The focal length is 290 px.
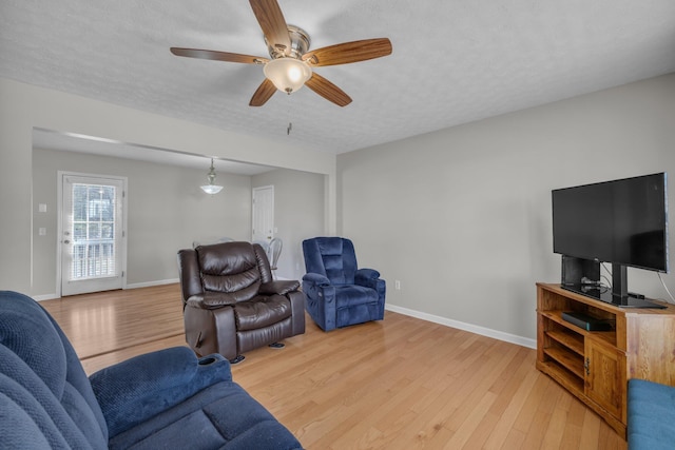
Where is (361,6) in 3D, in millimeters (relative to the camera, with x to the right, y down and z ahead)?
(128, -1174, 1539)

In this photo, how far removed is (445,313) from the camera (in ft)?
11.6

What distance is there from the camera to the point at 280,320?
286cm

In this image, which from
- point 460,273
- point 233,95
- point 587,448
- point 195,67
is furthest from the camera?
point 460,273

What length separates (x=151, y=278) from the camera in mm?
5703

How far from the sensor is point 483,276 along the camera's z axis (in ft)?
10.5

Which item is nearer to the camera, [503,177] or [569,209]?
[569,209]

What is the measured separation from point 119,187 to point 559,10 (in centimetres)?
648

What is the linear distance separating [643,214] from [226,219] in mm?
6675

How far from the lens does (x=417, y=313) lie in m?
3.79

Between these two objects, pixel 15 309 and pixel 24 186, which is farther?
pixel 24 186

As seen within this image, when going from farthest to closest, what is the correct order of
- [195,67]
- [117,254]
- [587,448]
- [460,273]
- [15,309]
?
1. [117,254]
2. [460,273]
3. [195,67]
4. [587,448]
5. [15,309]

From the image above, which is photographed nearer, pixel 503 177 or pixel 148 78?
pixel 148 78

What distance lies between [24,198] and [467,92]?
3798mm

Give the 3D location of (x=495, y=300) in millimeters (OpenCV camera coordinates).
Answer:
(1716, 826, 3113)

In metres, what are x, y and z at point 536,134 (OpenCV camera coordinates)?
(1.98, -0.90, 2.85)

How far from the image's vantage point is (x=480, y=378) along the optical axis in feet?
7.67

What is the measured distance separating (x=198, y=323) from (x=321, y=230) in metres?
2.99

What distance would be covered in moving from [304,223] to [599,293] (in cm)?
440

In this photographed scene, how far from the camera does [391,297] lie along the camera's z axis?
408 centimetres

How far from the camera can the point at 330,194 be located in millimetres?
4723

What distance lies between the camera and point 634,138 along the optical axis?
2369mm

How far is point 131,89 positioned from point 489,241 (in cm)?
376
